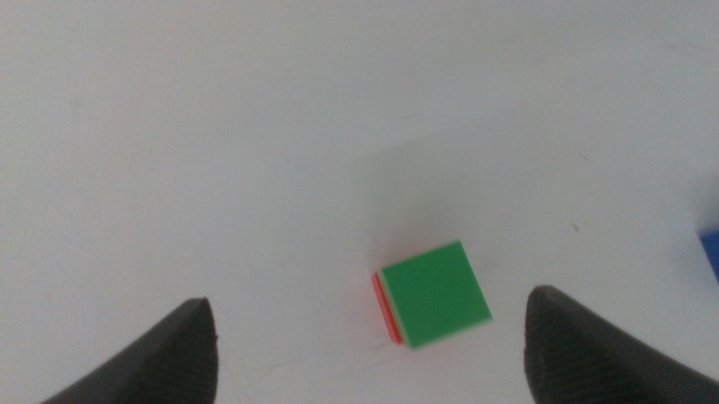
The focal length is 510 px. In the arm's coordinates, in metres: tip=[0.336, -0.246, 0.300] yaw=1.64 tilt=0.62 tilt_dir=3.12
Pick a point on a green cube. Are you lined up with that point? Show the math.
Green cube: pixel (434, 294)
Going straight down, the gripper lands at: (349, 333)
Error right in the image ≈ 0.043 m
Error up in the image ≈ 0.019 m
Image right, in the arm's axes = (cos(yaw), sin(yaw)) = (cos(1.64), sin(1.64)) = (-0.069, 0.998)
Image up, in the arm's axes = (-sin(yaw), cos(yaw)) = (-0.998, -0.069)
Move = error right * image right + error up * image up = 0.043 * (-0.069, 0.998) + 0.019 * (-0.998, -0.069) = (-0.022, 0.042) m
Target = tip + move = (0.336, -0.246) + (-0.022, 0.042) = (0.314, -0.204) m
Distance to move = sqrt((-0.022)^2 + 0.042^2) = 0.047 m
Lined up (within 0.02 m)? 0.047 >= 0.02, so no
